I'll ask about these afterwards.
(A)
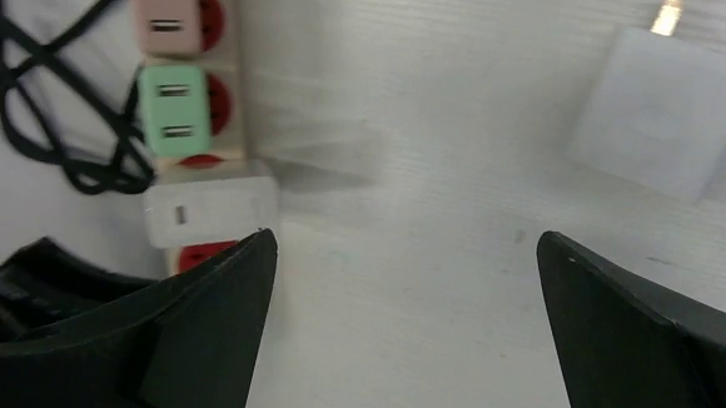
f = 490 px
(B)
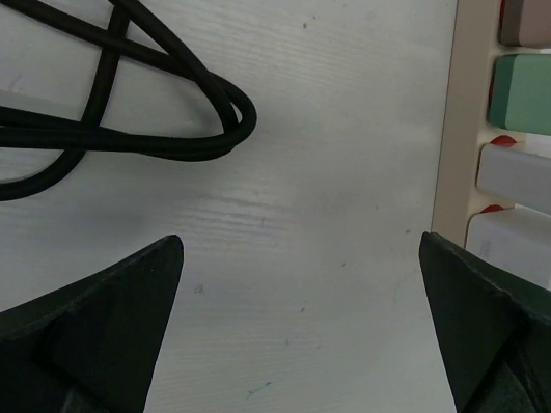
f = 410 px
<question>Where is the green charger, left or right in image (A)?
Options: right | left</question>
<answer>left</answer>
